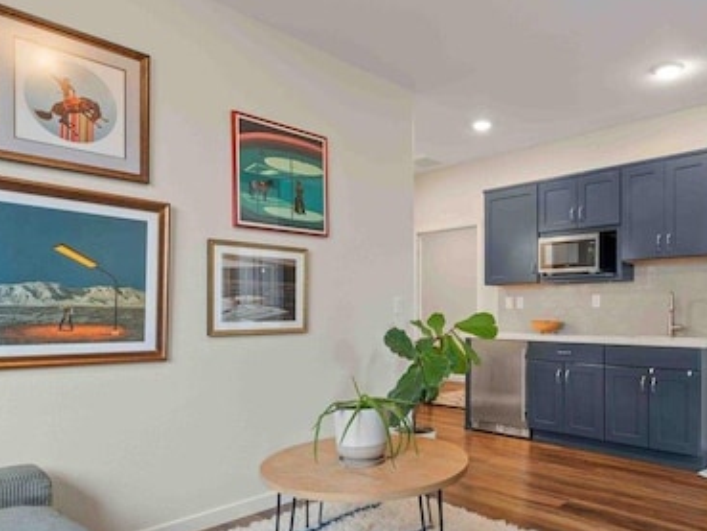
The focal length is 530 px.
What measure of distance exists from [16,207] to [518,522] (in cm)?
255

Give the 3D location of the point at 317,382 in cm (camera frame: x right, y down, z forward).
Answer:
(-19, 68, 305)

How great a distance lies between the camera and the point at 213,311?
2681mm

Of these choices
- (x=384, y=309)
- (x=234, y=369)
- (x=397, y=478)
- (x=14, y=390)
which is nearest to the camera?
(x=397, y=478)

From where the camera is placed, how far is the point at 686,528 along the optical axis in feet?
7.51

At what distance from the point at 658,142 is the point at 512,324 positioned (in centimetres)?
198

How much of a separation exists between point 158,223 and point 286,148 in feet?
2.72

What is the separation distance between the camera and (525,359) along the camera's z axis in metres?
4.15

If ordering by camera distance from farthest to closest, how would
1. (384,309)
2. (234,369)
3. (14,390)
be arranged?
(384,309) > (234,369) > (14,390)

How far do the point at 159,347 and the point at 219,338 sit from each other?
29cm

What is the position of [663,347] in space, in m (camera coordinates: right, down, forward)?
(2.11, 0.56, 3.36)

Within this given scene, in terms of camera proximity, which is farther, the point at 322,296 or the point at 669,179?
the point at 669,179

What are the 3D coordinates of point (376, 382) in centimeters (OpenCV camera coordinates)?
(16, 74, 331)

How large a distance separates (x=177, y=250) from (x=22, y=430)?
0.95 meters

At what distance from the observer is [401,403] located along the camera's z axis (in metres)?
2.15

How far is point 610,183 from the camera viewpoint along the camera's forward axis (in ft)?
13.1

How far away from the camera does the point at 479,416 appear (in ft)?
14.5

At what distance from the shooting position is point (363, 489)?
1.71 metres

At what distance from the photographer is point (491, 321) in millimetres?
2626

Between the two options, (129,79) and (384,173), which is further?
(384,173)

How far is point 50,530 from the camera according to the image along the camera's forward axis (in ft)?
5.06

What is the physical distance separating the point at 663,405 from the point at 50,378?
3.48m
